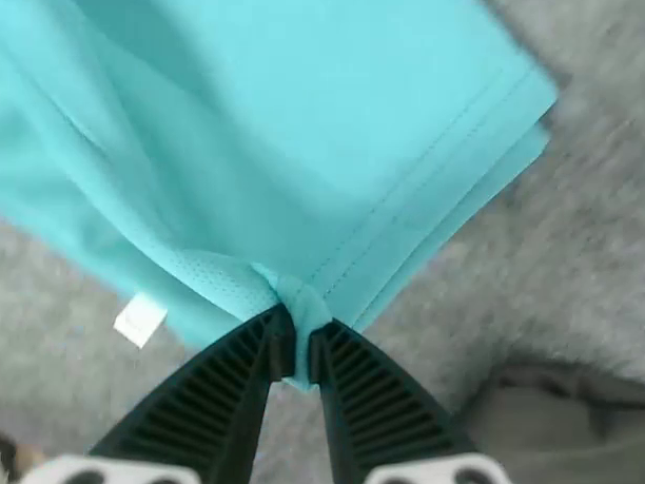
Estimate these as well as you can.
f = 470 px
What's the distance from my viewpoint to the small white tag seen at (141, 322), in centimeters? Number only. 20.6
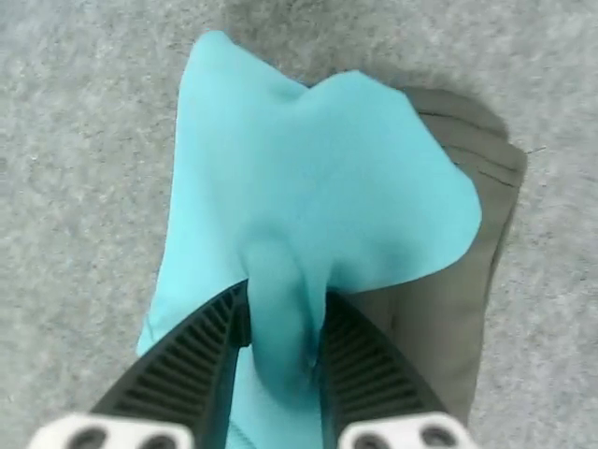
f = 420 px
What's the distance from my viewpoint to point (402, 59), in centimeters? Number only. 22.9
